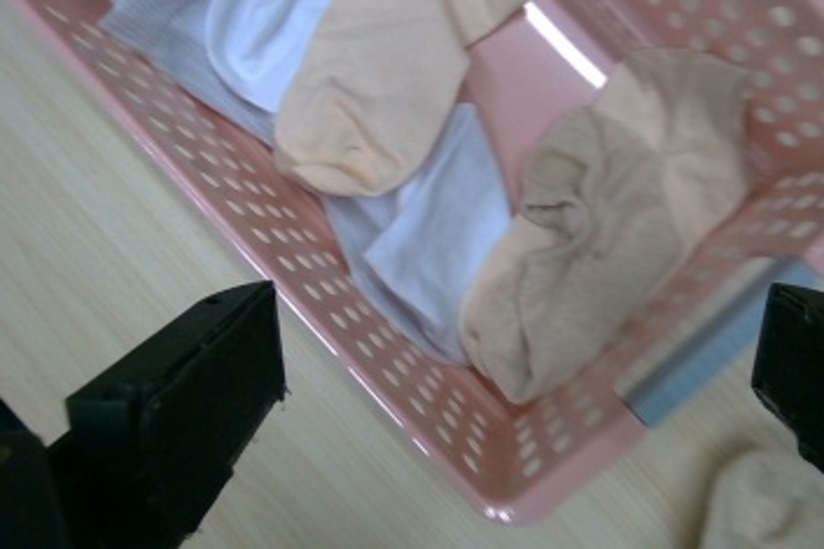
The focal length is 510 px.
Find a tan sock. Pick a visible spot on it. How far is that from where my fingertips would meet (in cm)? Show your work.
Where the fingertips would meet: at (513, 298), depth ≈ 11.2 cm
Tan sock: at (608, 209), depth ≈ 24.0 cm
Ahead = object depth - fingertip depth = 24.0 - 11.2 = 12.8 cm
Right of the fingertips ≈ 5.5 cm
Down from the fingertips ≈ -3.4 cm
Straight-line distance = √(ahead² + right² + down²) = √(12.8² + 5.5² + (-3.4)²) = 14.3 cm
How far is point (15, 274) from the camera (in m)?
0.277
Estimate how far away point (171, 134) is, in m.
0.201
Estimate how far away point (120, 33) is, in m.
0.228
